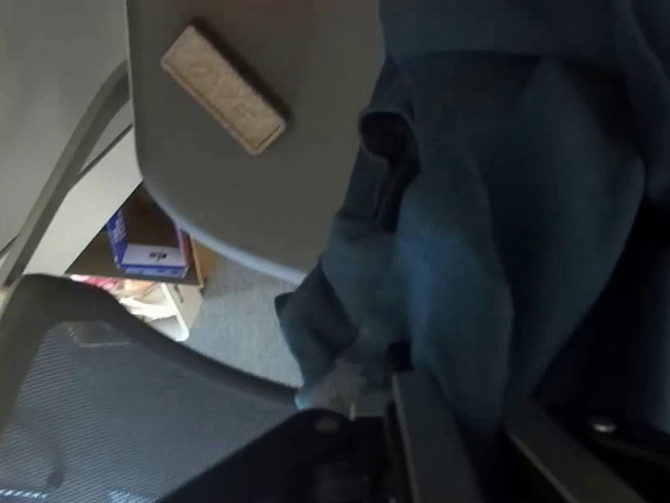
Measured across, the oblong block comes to 0.060 m.
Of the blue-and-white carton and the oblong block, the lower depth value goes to the oblong block.
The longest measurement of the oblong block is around 0.129 m.
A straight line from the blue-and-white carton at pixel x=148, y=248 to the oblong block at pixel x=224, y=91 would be 0.977 m long.
